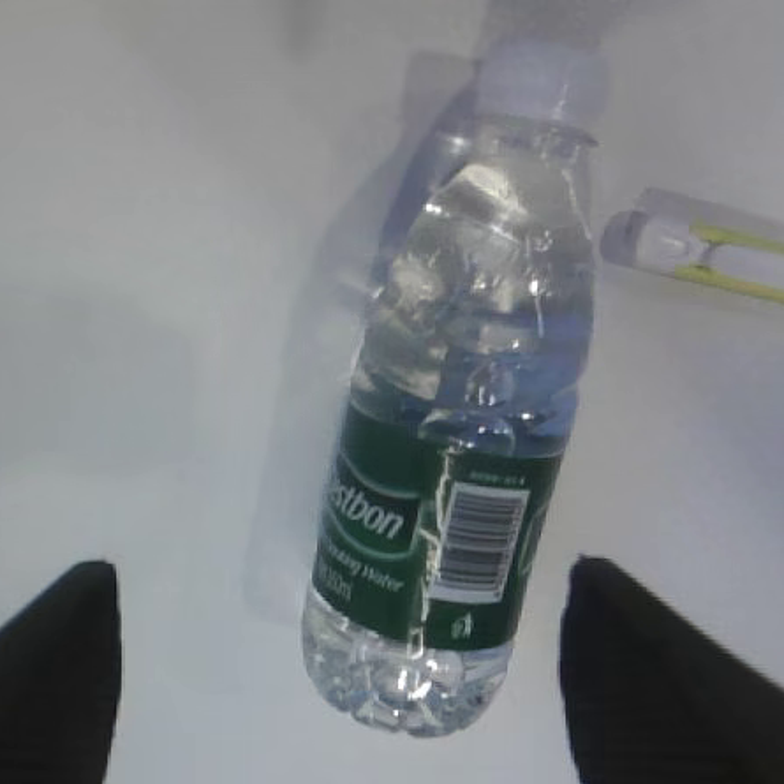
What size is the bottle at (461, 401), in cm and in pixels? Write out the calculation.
True span ≈ 19.5 cm
Edge pixels: (383, 728), (548, 45)
Span in pixels = √((548 − 383)² + (728 − 45)²) = 703 px
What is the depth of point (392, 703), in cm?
23.5
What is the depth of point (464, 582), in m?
0.224
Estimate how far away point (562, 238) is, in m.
0.219
